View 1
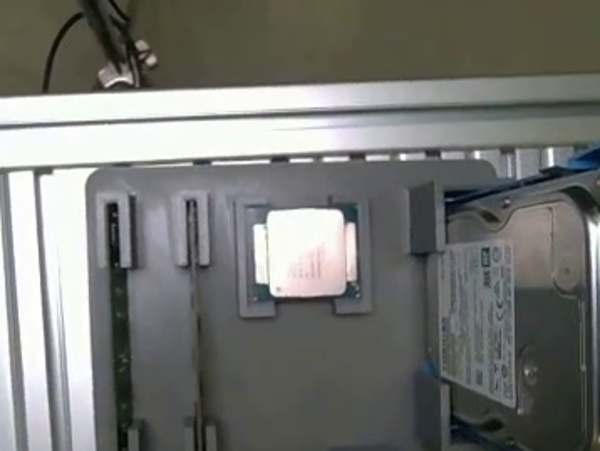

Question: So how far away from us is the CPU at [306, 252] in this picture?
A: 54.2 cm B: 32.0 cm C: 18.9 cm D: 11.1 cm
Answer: B

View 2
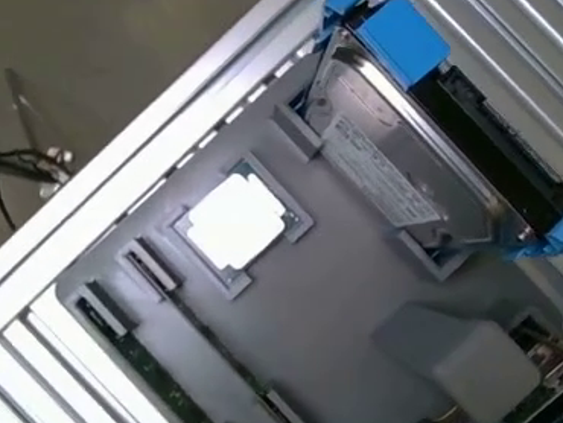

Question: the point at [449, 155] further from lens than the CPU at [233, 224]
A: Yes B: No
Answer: B

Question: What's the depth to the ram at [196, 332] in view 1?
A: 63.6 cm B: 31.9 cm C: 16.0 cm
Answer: B

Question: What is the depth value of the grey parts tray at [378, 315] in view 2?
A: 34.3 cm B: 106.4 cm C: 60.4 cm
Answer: A

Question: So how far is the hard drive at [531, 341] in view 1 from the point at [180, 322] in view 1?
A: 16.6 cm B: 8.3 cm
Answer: A

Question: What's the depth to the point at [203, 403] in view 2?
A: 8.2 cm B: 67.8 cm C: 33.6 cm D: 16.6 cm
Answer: C

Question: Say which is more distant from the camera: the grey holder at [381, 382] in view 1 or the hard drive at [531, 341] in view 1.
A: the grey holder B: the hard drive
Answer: A

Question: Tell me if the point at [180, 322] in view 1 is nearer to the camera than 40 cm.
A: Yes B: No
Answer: A

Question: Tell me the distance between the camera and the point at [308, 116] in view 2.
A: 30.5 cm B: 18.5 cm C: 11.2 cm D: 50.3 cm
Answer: A

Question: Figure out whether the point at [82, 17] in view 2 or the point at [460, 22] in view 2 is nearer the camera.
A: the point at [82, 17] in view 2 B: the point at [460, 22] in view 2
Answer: B

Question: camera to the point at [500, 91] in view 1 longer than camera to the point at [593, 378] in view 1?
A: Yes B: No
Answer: A

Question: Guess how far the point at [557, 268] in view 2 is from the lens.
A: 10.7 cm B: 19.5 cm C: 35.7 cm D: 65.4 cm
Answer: C

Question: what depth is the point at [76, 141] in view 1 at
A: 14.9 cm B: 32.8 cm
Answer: B

